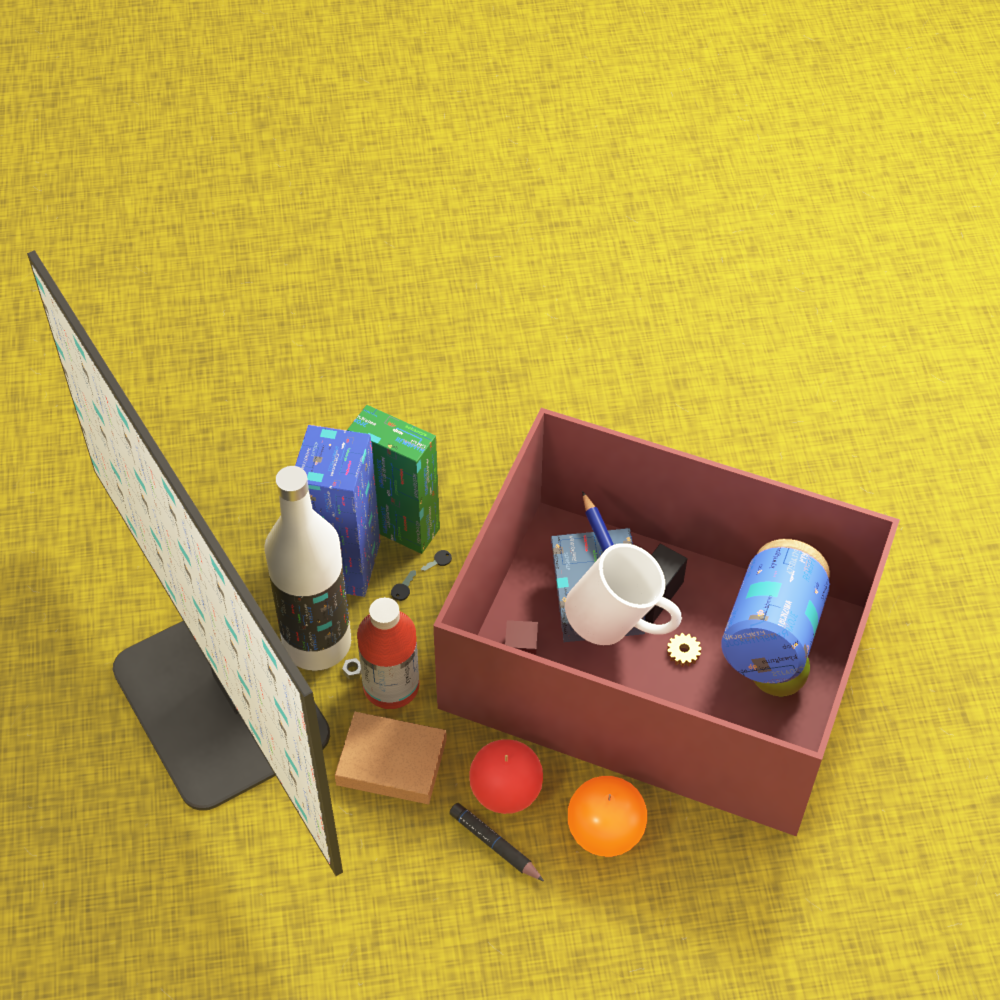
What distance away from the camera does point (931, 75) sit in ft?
8.133

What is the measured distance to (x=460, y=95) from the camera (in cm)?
245.1

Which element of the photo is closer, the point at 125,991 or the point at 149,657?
the point at 125,991

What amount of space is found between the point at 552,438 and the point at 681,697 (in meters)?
0.316

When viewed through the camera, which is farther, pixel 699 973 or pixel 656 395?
pixel 656 395

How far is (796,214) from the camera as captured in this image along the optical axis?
231.8 centimetres

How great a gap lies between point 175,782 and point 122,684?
5.33 inches

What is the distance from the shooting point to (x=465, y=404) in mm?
2127

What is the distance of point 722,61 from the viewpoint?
2.495 meters

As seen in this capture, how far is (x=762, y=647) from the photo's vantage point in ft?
5.822

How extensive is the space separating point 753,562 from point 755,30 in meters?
1.014

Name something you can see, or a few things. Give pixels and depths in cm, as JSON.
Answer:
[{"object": "nut", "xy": [351, 664], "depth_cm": 190.9}, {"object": "gear", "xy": [680, 655], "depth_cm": 190.7}]

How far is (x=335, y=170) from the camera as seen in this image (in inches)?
93.02

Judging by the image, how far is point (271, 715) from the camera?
1576 mm

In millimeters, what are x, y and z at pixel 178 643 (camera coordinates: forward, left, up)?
(1917, 352, -157)

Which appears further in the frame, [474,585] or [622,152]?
[622,152]

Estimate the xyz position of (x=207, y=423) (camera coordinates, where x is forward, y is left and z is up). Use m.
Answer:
(2.109, 0.352, 0.092)

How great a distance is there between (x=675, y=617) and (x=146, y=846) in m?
0.588
